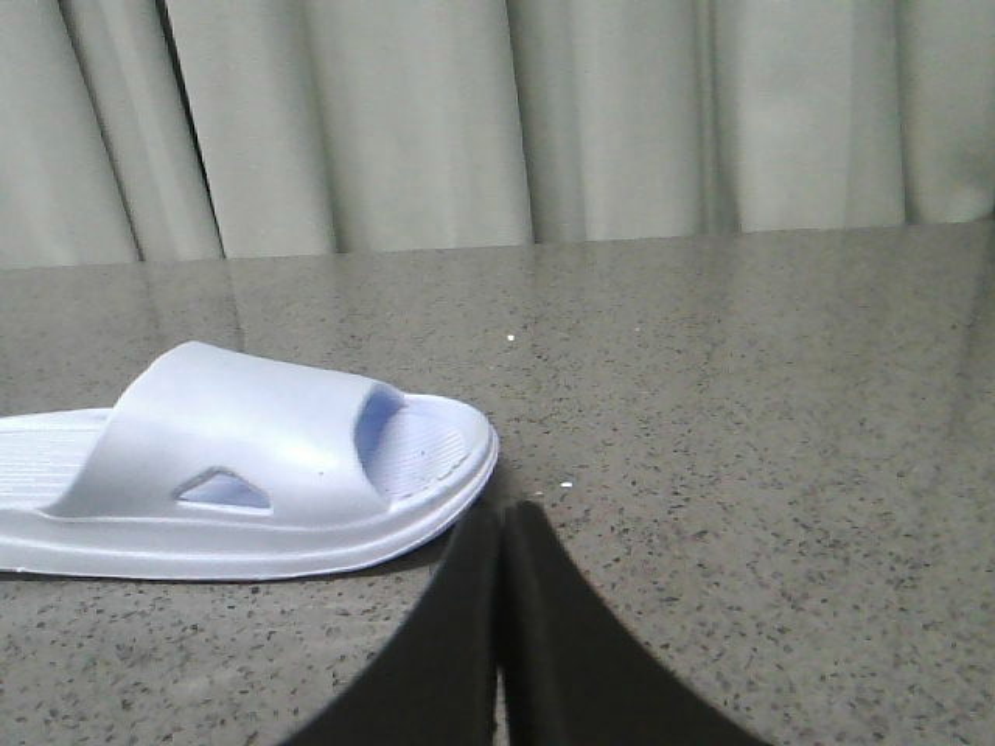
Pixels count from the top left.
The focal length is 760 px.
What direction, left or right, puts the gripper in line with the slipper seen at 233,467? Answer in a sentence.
To grasp the slipper seen at 233,467, the jaws have to slide left.
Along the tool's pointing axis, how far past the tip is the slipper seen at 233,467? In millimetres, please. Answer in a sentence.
Along where the gripper points, the separation between its tips and the slipper seen at 233,467 is 121 millimeters.
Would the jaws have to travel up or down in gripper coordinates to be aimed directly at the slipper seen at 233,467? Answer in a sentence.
To aim directly at the slipper seen at 233,467, the end effector must shift, in its own frame, down.
